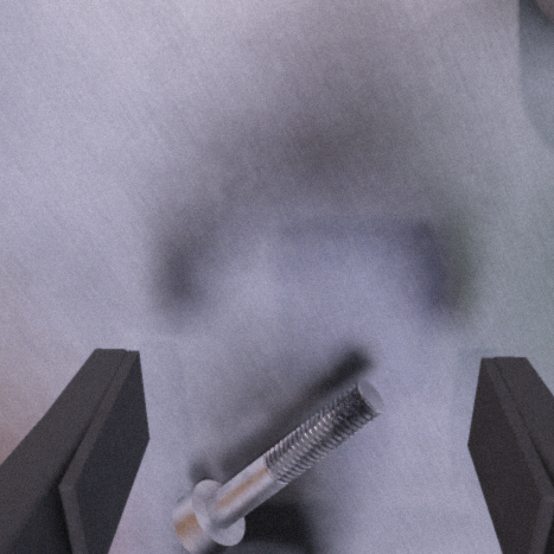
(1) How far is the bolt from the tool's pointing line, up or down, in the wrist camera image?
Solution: Down: 4.5 centimetres.
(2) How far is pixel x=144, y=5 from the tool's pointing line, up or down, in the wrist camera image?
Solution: Up: 7.6 centimetres.
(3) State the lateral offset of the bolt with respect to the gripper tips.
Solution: Left: 2.3 centimetres.
